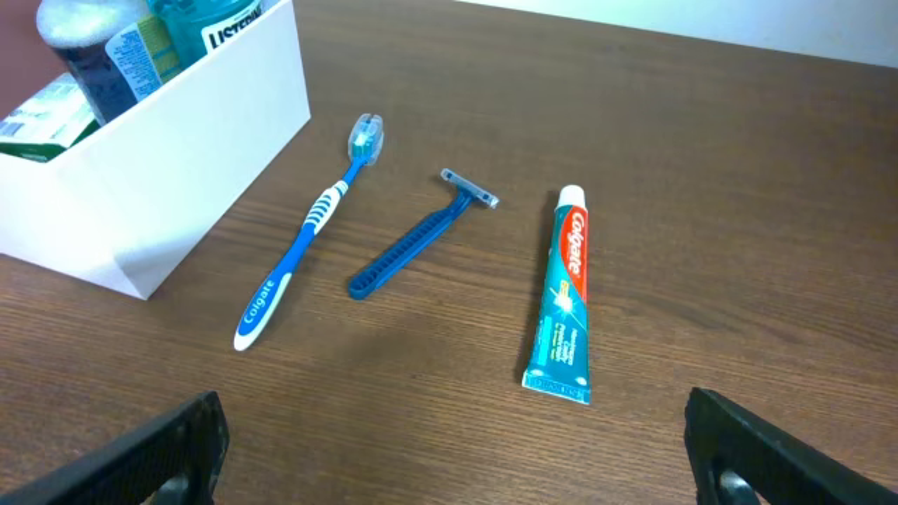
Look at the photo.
> Along the approach vector, what's the offset from the TCP to the blue toothbrush at x=366, y=138? (Unit: centimeters)
25.9 centimetres
> The toothpaste tube at x=556, y=376: left or right of the hand?
right
> What distance separates the blue razor at x=438, y=222 from the camera? (Unit: centimeters)
29.8 centimetres
> Alignment to the blue toothbrush at x=366, y=138, two components please: lateral and vertical. (Unit: centimeters)
left: 5.8 centimetres, then up: 0.9 centimetres
